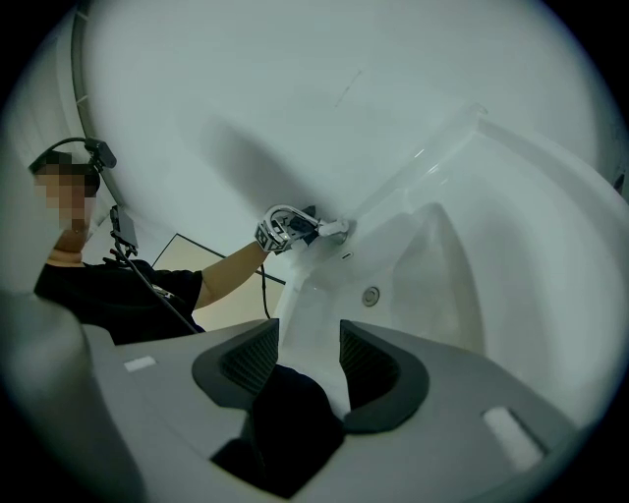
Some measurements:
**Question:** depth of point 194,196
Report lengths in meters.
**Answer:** 0.615 m

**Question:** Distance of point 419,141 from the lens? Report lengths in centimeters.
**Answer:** 25.8 cm

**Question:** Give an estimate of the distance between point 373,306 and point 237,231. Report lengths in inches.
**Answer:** 29.4 in

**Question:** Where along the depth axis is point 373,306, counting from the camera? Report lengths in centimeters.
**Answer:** 42.2 cm

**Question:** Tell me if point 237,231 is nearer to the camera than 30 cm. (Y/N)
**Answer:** N

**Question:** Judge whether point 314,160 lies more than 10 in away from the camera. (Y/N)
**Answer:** Y

